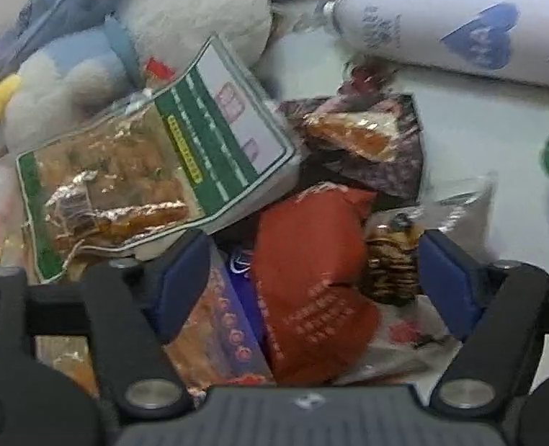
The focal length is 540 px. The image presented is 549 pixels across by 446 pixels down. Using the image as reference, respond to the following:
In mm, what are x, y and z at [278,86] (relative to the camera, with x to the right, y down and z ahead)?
(3, -100, 383)

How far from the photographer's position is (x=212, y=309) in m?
0.23

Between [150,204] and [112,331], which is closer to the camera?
[112,331]

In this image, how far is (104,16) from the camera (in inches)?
13.89

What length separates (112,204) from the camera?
25.9cm

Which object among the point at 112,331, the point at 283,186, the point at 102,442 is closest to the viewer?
the point at 102,442

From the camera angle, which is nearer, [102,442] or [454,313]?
[102,442]

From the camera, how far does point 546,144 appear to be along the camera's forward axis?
26.8cm

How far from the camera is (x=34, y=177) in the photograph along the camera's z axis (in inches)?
10.78

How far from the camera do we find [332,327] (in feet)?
0.68

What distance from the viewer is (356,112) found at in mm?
308

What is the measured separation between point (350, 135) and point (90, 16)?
0.21 meters

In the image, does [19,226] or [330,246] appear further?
[19,226]

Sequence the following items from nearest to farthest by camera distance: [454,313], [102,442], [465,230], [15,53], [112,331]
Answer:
[102,442], [112,331], [454,313], [465,230], [15,53]

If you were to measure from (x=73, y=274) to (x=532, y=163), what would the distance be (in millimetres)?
240

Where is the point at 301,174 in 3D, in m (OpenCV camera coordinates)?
(0.014, -0.025, 0.273)

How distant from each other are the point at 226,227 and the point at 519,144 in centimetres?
16.7

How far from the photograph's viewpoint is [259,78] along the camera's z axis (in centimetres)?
39.6

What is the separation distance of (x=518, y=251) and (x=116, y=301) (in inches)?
8.13

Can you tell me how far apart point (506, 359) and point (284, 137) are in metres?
0.19

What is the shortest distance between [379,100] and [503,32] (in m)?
0.09

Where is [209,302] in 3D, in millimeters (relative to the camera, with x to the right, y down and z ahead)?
(-28, 35, 231)

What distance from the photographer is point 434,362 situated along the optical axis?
21.8 centimetres
